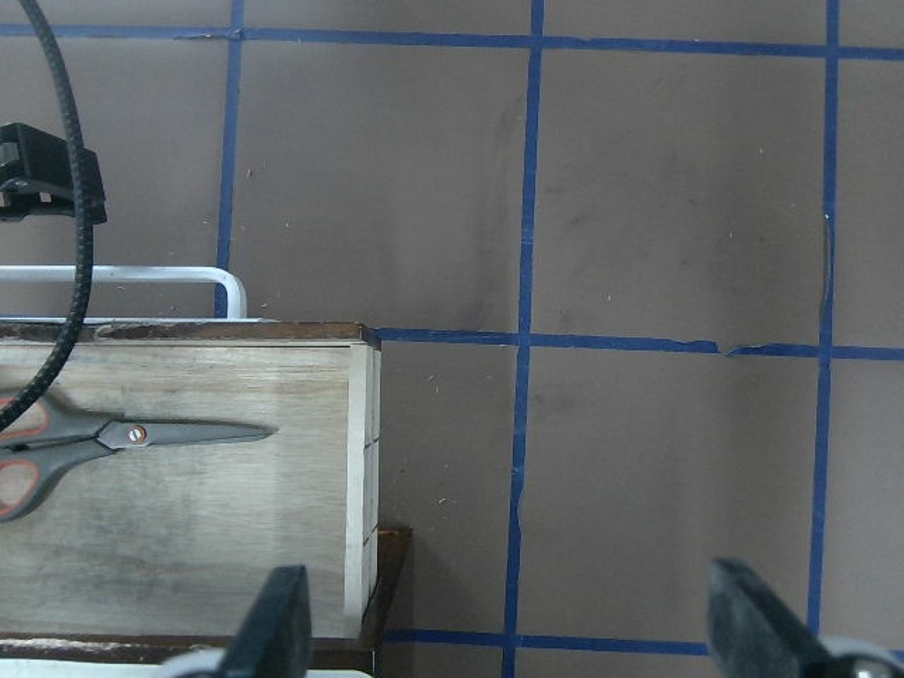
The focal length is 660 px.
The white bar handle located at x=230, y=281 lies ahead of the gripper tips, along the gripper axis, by 220 millimeters.
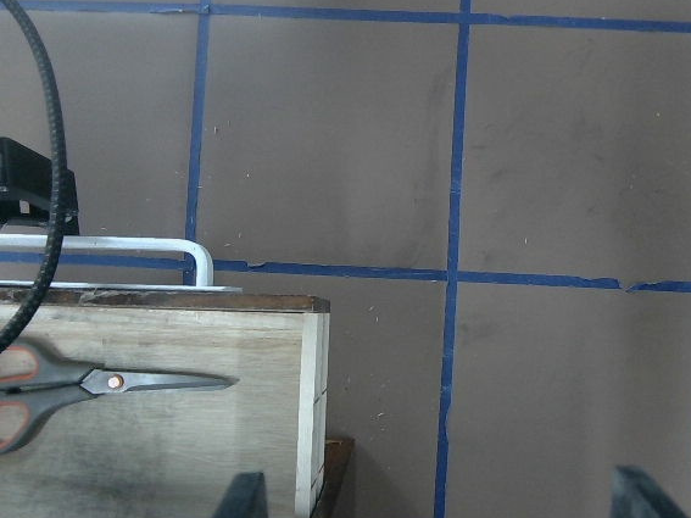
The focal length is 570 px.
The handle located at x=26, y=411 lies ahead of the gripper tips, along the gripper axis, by 181 millimeters.
